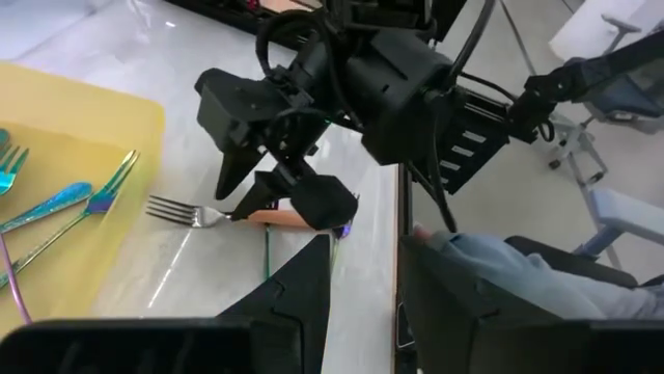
the blue-teal fork at (100, 202) forward offset from fingertips along the tool axis:
18.0 cm
left/right shift for the blue-teal fork at (100, 202):
Left: 22.2 cm
